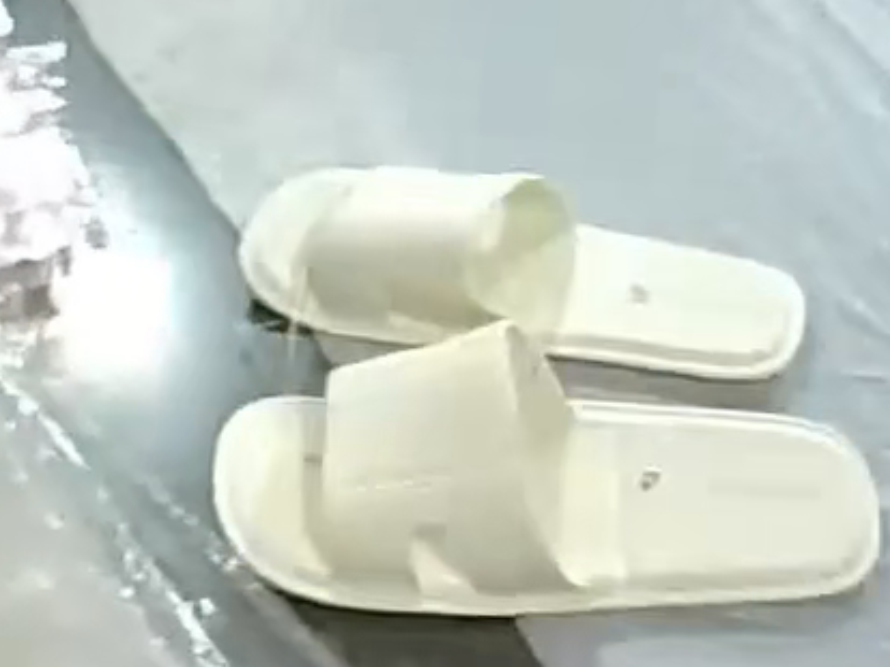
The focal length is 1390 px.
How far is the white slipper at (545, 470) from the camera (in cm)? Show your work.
Edges: (214, 474), (872, 474)
Physical span across the view ≈ 27.4 cm
Apparent span = 872 − 214 = 658 px
Distance = focal length × physical span / apparent span = 1390 × 27.4 / 658 = 57.9 cm
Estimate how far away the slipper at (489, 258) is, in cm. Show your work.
Edges: (240, 233), (805, 297)
Physical span across the view ≈ 28.4 cm
Apparent span = √((805 − 240)² + (297 − 233)²) = 569 px
Distance = focal length × physical span / apparent span = 1390 × 28.4 / 569 = 69.4 cm
